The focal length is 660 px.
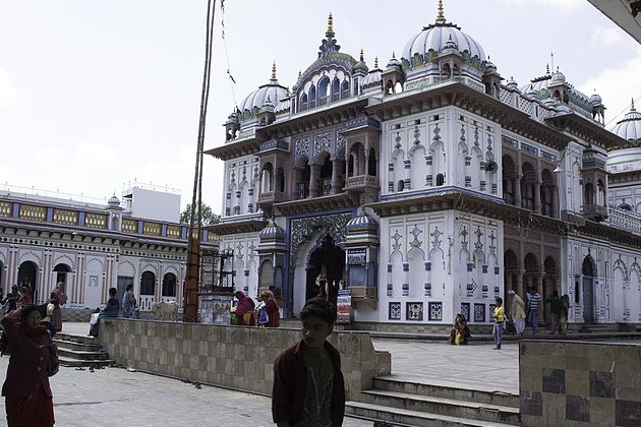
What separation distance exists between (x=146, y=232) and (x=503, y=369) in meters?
30.2

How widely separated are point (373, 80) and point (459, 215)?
6.34m

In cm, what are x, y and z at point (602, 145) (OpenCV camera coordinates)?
(1312, -314, 3093)

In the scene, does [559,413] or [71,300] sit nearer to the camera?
[559,413]

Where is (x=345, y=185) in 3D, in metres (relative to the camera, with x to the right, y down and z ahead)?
(0.92, -1.04, 24.55)

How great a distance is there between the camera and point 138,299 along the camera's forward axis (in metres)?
37.9

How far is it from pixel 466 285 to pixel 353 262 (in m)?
4.21

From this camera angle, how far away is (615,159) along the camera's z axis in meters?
39.9

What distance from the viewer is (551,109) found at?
89.2ft

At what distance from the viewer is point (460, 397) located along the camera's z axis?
28.4ft

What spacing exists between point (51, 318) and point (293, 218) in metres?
10.8

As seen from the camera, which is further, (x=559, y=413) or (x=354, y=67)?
(x=354, y=67)

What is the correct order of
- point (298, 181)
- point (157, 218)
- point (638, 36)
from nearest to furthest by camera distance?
1. point (638, 36)
2. point (298, 181)
3. point (157, 218)

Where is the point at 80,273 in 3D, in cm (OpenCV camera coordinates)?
(-1281, 324, 3510)

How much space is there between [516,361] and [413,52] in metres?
14.1

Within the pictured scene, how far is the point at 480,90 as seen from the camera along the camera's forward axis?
2265cm

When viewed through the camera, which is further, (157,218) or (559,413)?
(157,218)

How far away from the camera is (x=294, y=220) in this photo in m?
27.0

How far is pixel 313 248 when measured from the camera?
2635 centimetres

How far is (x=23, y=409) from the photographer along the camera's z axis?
5.77m

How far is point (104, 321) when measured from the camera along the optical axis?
1642 cm

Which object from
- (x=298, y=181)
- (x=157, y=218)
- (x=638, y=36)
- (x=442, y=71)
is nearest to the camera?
(x=638, y=36)

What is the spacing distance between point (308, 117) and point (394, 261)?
714 cm
